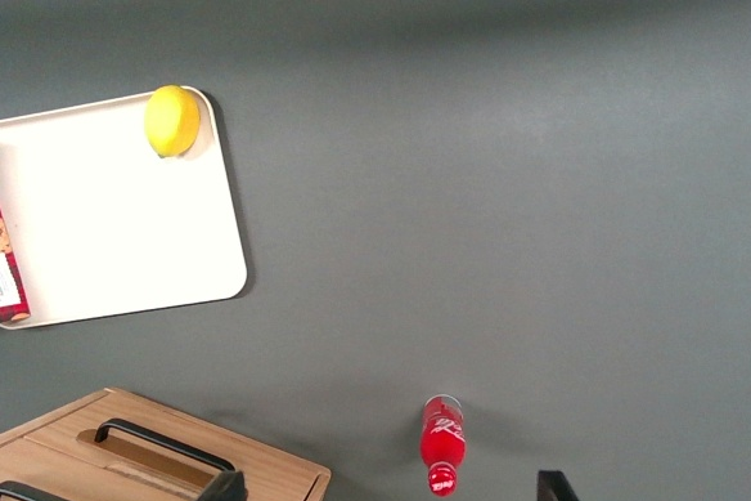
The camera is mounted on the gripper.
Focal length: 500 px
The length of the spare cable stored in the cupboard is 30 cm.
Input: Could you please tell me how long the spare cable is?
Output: 30 cm
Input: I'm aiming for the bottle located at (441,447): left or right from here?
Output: right
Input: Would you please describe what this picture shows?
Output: A grey surface is seen from above, with a pale tray holding a yellow lemon-like object and a partly visible red package, a red bottle, and a wooden item with black handles near the bottom edge.
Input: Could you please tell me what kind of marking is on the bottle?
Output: The bottle has white, script-style lettering on it.
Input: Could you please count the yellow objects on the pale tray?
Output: There is one yellow object on the tray.
